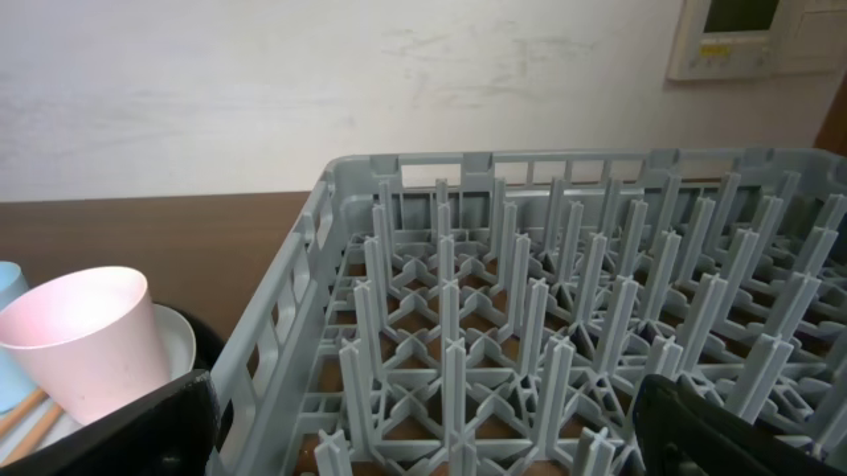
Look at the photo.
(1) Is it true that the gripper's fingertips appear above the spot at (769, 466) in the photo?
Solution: Yes.
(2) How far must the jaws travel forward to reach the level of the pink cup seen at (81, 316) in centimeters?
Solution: Around 16.5 cm.
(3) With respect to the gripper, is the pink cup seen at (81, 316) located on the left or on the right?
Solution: Left.
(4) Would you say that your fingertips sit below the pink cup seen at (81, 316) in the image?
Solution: Yes.
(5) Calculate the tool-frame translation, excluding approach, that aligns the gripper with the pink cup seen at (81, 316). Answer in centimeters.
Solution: Left by 22.9 cm; down by 9.7 cm.
